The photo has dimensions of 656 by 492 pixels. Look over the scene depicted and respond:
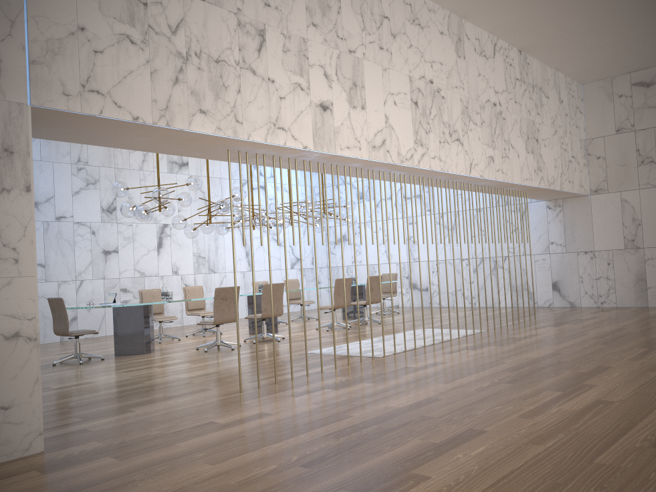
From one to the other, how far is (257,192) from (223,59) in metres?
10.9

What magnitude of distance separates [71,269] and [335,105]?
322 inches

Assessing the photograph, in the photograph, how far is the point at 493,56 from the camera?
33.0ft

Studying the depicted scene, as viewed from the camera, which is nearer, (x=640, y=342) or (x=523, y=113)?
(x=640, y=342)

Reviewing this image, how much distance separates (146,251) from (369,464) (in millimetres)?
11340

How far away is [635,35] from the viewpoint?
413 inches

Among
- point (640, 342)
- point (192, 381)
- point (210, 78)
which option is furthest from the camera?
point (640, 342)

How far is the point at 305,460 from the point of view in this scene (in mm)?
3693

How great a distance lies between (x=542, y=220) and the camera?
14.0 metres

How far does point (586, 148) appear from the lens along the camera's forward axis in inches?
523

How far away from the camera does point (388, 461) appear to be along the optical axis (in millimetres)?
3579

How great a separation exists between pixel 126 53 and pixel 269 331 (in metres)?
7.37

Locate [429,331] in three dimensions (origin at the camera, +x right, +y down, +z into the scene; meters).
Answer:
(1.76, 1.48, 10.26)

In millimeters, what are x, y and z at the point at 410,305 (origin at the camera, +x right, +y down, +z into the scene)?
(2287, 1646, 16495)

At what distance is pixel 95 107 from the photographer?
4.68m

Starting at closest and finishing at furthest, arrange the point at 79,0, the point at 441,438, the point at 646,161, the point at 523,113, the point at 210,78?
1. the point at 441,438
2. the point at 79,0
3. the point at 210,78
4. the point at 523,113
5. the point at 646,161

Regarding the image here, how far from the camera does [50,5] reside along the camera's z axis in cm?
447

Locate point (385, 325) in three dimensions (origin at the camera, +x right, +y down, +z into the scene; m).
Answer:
(1.15, 1.59, 11.87)

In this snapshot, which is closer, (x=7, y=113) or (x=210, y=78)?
(x=7, y=113)

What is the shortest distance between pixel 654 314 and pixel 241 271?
9.75 m

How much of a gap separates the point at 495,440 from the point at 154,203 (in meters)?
11.7

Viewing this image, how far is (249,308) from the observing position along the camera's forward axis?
11.5m
